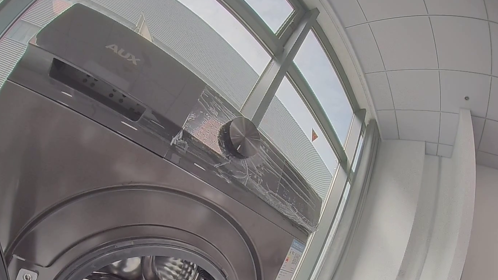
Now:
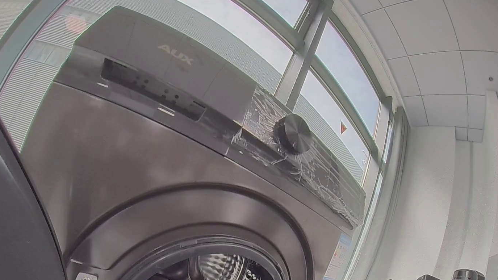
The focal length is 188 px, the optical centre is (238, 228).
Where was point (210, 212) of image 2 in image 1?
[149, 213]
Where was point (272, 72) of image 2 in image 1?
[251, 74]
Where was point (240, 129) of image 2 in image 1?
[181, 131]
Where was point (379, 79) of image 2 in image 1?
[355, 92]
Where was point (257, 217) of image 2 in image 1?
[200, 221]
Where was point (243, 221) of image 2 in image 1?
[185, 224]
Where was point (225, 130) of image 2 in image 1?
[165, 131]
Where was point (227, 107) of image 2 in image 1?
[170, 108]
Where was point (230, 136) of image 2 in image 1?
[170, 137]
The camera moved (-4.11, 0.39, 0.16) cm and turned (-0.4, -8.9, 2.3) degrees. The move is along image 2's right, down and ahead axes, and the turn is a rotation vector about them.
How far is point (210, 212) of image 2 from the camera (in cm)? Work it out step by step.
Match in image 1: (149, 213)
Lens distortion: too large to triangulate
Depth by eye ≈ 23.6 cm
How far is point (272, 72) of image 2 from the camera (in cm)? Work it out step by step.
Match in image 1: (251, 74)
Lens distortion: too large to triangulate
Depth by eye ≈ 105.4 cm
